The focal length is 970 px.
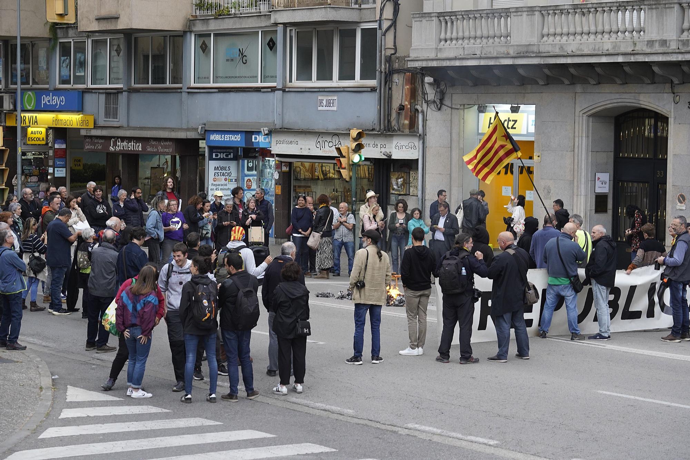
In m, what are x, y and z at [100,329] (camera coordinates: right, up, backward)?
(-3.42, -1.39, -13.63)

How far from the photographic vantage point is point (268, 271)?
37.9 ft

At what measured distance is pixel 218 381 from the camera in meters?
11.9

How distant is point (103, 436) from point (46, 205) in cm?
1166

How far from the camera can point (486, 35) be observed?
22312 mm

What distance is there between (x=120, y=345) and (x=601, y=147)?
13.8 metres

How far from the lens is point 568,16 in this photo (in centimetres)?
2075

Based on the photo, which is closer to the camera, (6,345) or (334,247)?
(6,345)

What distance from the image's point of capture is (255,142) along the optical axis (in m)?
28.4

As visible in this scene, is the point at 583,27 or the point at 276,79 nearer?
the point at 583,27

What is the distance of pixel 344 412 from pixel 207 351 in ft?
5.43

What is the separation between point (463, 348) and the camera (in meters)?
12.6

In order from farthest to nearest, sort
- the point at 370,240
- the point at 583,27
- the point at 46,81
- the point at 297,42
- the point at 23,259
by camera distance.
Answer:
1. the point at 46,81
2. the point at 297,42
3. the point at 583,27
4. the point at 23,259
5. the point at 370,240

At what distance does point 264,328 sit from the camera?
15156 mm

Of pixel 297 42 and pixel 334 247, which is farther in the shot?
pixel 297 42

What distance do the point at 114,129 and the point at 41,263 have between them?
1645cm

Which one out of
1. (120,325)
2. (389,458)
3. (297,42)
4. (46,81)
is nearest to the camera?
(389,458)

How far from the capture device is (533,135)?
76.2ft

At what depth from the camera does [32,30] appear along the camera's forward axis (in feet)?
112

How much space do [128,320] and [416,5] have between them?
17.2 m

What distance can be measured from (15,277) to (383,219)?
33.4 feet

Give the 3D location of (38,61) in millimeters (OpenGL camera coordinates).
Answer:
(-11093, 6094, -35312)

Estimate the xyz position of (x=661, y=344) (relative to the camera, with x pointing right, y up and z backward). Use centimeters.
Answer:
(459, -166, -1414)
